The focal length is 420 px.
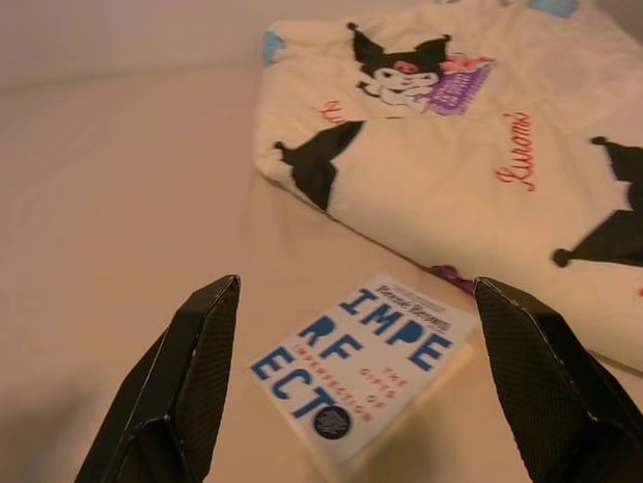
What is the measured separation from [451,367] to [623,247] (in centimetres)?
19.7

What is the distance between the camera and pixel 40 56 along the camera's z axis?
2.874 feet

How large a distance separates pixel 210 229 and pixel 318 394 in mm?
263

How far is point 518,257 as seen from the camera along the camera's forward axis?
16.53 inches

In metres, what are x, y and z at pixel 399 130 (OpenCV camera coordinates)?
(0.094, -0.134, 0.512)

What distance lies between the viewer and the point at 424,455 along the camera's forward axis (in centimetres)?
37.4

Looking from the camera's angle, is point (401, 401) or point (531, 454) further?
point (401, 401)

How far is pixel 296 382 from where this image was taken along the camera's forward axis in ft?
1.317

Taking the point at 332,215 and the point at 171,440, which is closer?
the point at 171,440

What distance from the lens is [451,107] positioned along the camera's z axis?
630 mm

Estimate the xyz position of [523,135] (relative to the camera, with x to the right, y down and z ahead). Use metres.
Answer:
(0.248, -0.130, 0.519)

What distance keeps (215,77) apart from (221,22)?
104 millimetres

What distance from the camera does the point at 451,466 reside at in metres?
0.368

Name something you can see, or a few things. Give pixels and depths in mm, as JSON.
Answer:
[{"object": "book", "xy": [364, 368], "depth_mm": 404}]

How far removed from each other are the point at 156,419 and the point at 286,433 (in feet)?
1.150

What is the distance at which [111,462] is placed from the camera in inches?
2.40

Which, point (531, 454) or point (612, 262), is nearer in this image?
point (531, 454)

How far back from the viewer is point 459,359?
43.2cm
